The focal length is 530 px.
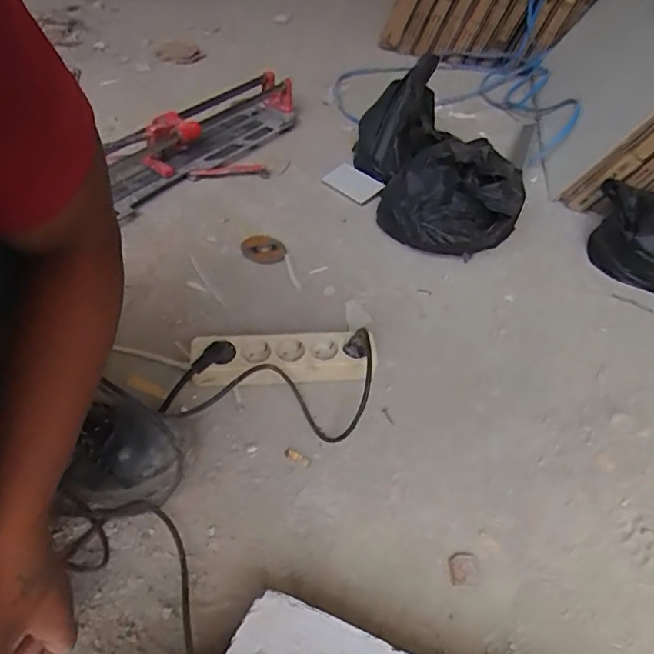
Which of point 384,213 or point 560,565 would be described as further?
point 384,213

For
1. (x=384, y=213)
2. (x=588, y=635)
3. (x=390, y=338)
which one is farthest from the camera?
(x=384, y=213)

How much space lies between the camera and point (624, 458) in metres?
0.671

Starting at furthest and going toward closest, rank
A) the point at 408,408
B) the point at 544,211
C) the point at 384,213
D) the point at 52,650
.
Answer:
1. the point at 544,211
2. the point at 384,213
3. the point at 408,408
4. the point at 52,650

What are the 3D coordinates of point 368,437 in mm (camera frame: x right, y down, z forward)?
(53, 141, 681)

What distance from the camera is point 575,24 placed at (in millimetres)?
1432

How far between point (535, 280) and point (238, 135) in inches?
27.43

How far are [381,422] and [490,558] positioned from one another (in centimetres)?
20.3

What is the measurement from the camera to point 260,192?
105.1 centimetres

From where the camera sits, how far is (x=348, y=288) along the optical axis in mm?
876

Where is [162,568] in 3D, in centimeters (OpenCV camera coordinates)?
(-17.0, 25.0, 55.0)

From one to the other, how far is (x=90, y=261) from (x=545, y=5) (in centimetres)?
161.2

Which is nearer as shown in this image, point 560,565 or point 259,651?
point 259,651

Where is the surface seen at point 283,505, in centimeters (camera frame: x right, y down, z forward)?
(-4.9, 20.3, 60.4)

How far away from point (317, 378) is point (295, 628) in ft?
1.098

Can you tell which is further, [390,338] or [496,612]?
[390,338]

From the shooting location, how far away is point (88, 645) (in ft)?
1.624

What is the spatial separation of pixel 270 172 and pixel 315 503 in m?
0.708

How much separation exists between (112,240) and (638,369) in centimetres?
74.0

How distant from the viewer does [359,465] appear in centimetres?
64.9

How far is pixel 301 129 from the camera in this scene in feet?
4.131

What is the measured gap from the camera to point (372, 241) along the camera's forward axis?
98.4 centimetres

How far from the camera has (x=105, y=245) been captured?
376 mm
